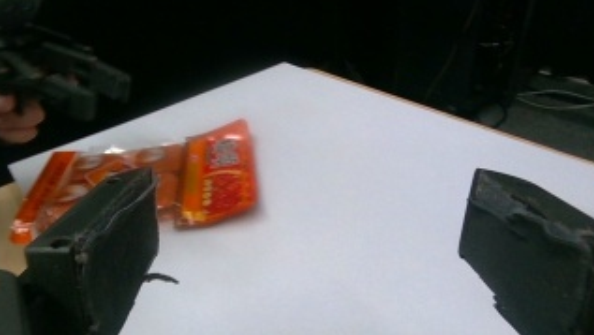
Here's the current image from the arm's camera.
> Which lies at a shorter distance from the camera: the spot at <306, 332> or the spot at <506, 43>? Reply in plain English.
The nearer one is the spot at <306, 332>.
> Can you tell me which is farther away, the spot at <401, 94> or the spot at <237, 233>? Reply in plain English.
Probably the spot at <401, 94>.
> Estimate the camera's range to the spot at <364, 176>. Roughly is fine. Reply in plain English.
I'd estimate 18 inches.
> Estimate how far the spot at <364, 176> lies from the spot at <401, 94> in the physical scene. Roughly is fine. Reply in plain English.
It comes to 53 inches.
> Does the spot at <338, 272> fall at a range of less than 9 inches from the camera?
No
> Checking: how far is the spot at <439, 88> from my camera right now? Roughly is fine. Reply in plain English.
That's 67 inches.
